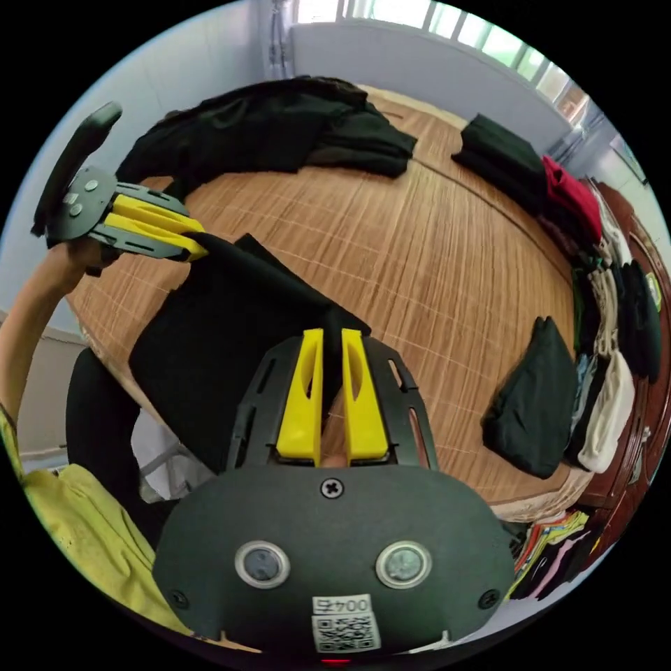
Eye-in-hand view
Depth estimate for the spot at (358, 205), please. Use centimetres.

39 cm

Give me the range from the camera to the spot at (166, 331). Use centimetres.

28 cm

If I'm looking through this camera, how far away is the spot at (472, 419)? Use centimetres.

32 cm

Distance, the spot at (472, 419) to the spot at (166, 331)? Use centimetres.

63 cm

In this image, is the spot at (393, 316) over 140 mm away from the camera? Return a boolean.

true

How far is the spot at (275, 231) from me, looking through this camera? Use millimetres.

364 mm

